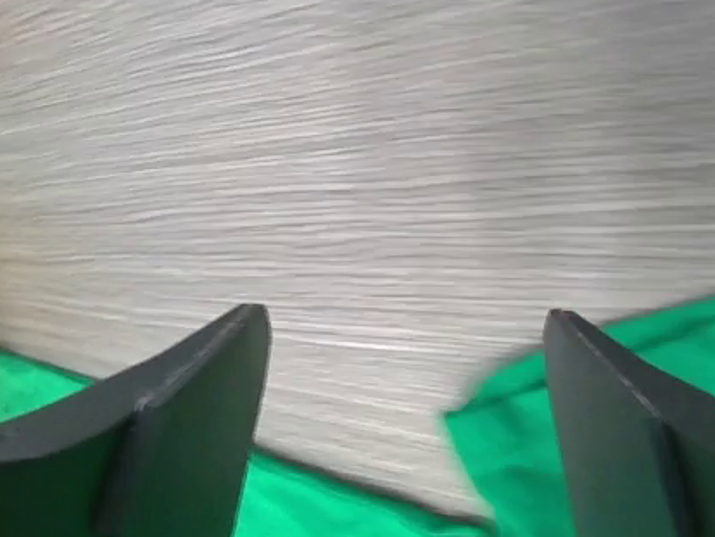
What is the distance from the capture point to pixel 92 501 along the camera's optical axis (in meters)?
0.074

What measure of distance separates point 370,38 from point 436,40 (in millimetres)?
26

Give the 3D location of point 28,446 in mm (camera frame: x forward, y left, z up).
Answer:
(70, 32, -18)

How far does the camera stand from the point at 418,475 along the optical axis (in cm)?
26.0

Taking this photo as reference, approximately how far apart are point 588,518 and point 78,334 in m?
0.333

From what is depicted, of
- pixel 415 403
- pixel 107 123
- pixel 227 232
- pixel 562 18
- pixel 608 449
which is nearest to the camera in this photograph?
pixel 608 449

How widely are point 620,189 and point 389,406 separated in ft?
0.400

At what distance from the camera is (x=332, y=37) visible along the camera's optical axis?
0.239 metres

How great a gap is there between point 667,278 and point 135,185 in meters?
0.240

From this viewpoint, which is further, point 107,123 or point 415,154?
point 107,123

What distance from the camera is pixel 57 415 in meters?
0.088

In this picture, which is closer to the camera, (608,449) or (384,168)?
(608,449)

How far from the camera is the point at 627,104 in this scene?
183 mm

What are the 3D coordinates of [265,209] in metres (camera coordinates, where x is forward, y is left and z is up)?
(0.278, 0.037, 0.024)

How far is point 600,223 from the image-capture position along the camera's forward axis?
0.643ft

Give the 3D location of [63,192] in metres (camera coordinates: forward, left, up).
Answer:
(0.363, 0.153, 0.040)

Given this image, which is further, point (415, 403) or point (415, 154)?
point (415, 403)

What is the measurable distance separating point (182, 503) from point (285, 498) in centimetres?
21.9

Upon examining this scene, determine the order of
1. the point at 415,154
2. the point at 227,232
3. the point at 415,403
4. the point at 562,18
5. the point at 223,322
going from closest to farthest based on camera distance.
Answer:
the point at 223,322 < the point at 562,18 < the point at 415,154 < the point at 415,403 < the point at 227,232

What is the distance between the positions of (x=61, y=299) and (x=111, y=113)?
12.0 centimetres

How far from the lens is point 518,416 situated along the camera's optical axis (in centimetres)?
22.5

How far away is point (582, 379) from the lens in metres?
0.114

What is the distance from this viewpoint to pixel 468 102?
213 mm
